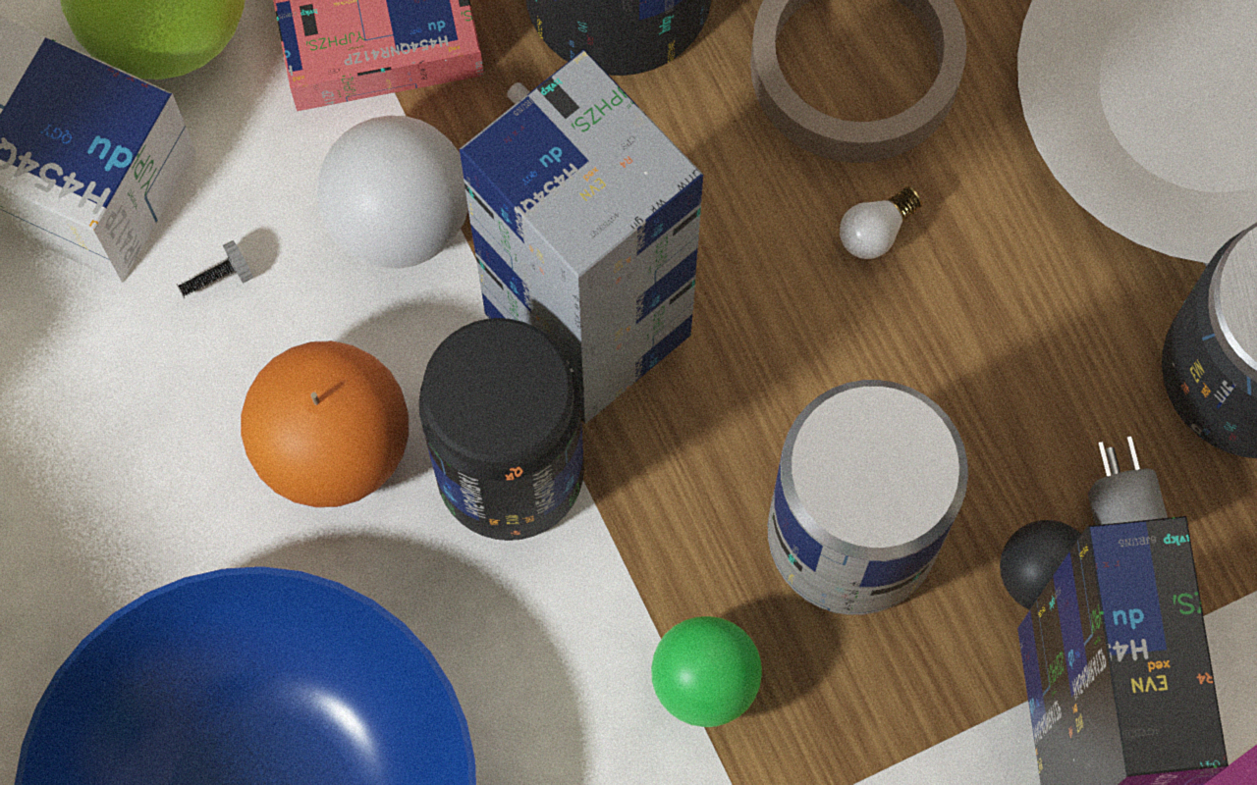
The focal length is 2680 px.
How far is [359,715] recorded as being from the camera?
1.13m

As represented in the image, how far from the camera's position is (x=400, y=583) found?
1155 millimetres

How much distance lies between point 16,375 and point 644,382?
0.28m

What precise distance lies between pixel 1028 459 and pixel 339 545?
0.991ft

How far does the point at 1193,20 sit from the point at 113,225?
1.626 feet

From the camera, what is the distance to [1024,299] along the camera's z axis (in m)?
1.19

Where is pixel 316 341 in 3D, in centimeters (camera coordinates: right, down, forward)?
(-13.2, -2.1, 113.7)

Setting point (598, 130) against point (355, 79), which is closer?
point (598, 130)

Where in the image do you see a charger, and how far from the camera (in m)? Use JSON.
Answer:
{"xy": [1124, 491], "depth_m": 1.130}

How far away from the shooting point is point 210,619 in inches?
44.13

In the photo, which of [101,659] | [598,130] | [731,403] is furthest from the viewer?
[731,403]

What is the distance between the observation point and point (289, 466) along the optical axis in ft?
3.65

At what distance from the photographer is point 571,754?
1133 mm

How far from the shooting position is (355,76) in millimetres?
1194

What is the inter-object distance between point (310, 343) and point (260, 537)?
3.59 inches

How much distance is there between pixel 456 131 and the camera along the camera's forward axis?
121.5 centimetres

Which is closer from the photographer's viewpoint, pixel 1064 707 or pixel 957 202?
pixel 1064 707

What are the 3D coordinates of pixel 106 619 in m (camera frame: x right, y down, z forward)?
(-0.214, 0.093, 1.100)

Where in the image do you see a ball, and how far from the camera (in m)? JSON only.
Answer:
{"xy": [706, 671], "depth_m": 1.097}
